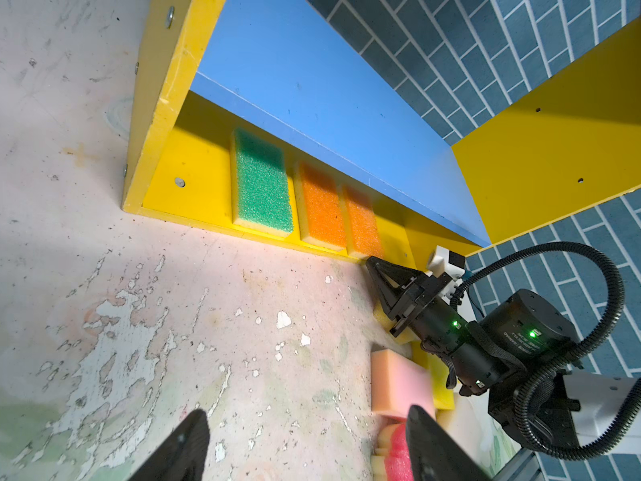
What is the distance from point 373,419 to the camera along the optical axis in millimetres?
327

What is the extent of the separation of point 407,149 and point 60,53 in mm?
365

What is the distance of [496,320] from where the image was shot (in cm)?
28.5

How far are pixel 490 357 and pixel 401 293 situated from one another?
111mm

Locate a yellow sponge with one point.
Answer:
[441, 388]

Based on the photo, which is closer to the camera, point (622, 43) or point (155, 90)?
point (155, 90)

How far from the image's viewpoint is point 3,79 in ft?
0.683

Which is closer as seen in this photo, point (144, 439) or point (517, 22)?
point (144, 439)

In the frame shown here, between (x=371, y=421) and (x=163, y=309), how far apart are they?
0.272m

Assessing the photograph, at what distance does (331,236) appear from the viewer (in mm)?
361

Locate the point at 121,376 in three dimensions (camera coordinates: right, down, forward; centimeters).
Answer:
(-14.4, 9.1, 18.0)

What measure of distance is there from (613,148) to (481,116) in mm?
435

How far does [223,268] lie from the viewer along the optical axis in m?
0.271

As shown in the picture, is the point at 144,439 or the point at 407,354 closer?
the point at 144,439

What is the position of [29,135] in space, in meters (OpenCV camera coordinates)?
(-0.227, -0.077, 0.204)

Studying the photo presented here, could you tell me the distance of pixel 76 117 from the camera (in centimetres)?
23.4

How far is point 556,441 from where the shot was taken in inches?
10.19

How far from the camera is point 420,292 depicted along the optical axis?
0.326m
